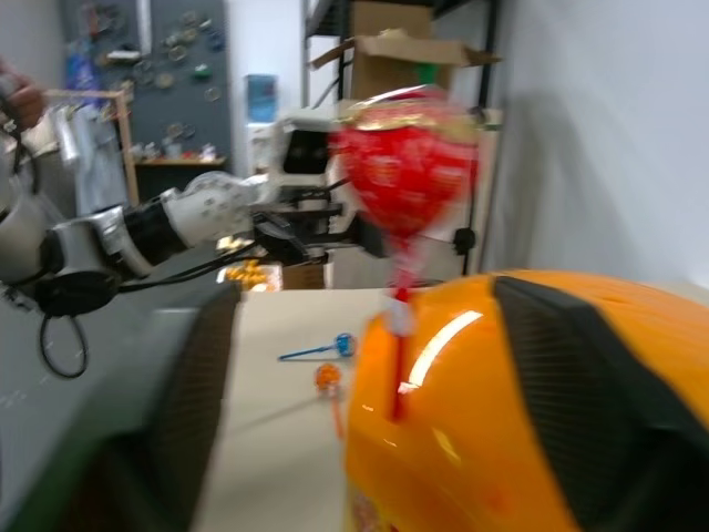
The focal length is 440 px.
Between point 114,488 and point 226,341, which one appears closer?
point 114,488

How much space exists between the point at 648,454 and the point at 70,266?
40.3cm

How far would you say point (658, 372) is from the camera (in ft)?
0.214

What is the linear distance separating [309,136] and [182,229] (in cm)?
14.1

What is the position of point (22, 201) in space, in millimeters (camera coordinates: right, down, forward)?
(-251, -49, 333)

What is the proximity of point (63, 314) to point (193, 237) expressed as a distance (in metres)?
0.129

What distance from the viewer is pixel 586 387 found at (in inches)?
2.71

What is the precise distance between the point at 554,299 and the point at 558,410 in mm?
20

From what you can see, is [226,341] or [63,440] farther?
[226,341]

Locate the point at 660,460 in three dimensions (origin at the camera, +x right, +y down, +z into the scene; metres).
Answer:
(0.044, 0.027, 0.060)

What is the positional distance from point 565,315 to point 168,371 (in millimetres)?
66

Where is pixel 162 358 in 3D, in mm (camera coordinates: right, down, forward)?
(-27, 14, 64)

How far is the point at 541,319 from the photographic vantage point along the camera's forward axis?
0.266 feet

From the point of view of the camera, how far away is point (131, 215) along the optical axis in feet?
1.263

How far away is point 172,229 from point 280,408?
8.12 inches

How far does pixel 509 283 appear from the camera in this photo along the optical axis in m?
0.096

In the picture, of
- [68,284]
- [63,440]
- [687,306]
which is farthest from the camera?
[68,284]

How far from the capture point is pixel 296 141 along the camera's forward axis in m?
0.352

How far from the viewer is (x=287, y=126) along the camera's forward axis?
1.127ft

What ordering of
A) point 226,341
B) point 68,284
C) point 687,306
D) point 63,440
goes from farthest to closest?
point 68,284
point 687,306
point 226,341
point 63,440

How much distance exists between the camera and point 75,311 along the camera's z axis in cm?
37.9

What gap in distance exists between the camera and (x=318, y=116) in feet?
1.156

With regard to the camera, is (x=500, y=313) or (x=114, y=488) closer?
(x=114, y=488)
